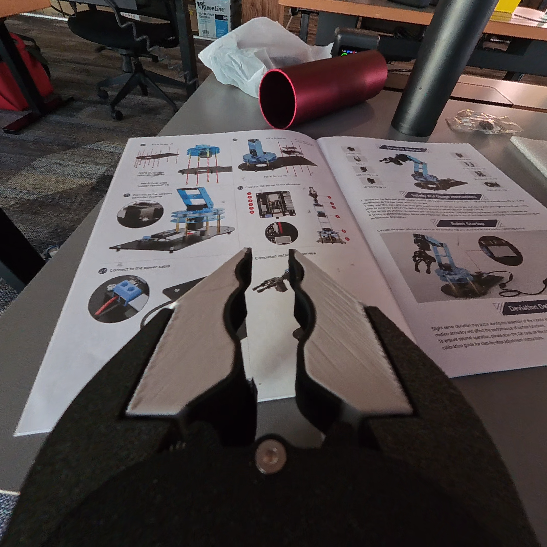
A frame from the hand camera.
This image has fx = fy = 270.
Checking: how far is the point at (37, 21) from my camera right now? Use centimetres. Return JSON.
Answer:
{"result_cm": 326.6}
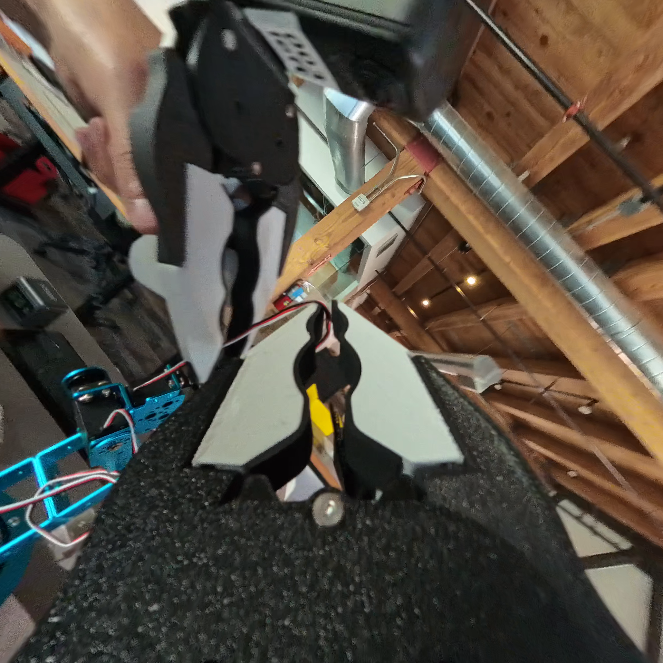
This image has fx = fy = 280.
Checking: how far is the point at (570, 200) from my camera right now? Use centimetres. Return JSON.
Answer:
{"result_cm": 239.3}
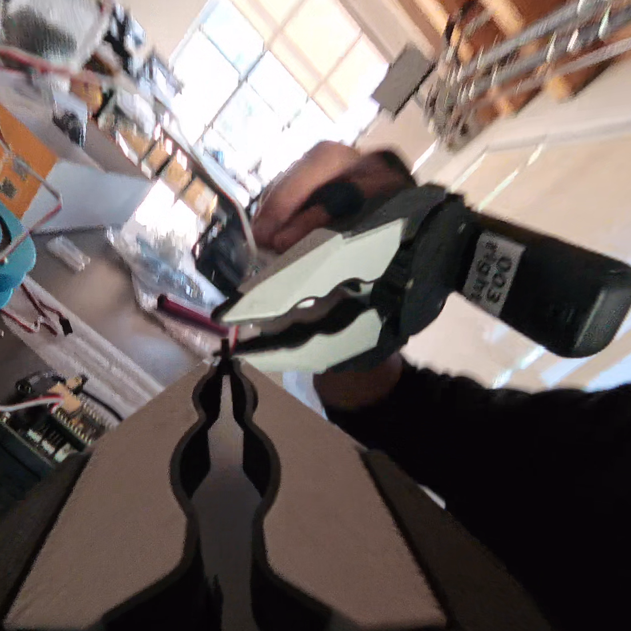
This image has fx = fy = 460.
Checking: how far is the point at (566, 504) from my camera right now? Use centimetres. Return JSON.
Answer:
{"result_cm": 37.0}
